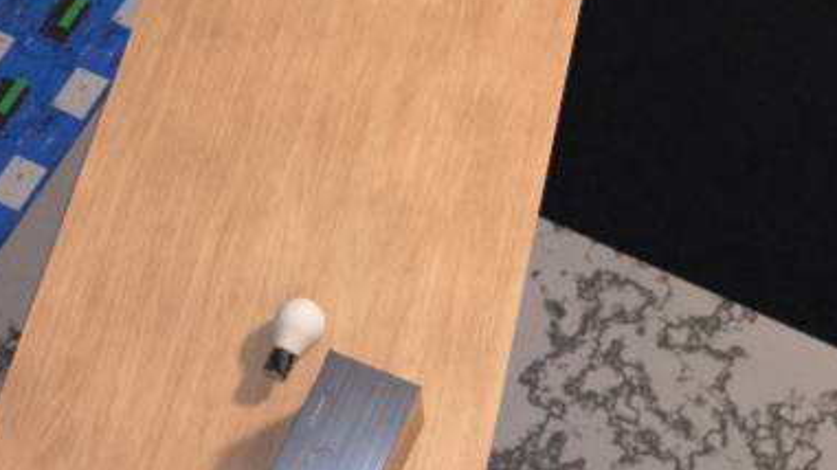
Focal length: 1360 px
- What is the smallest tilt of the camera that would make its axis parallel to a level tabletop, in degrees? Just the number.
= 66
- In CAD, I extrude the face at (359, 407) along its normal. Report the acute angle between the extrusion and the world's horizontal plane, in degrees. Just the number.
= 90
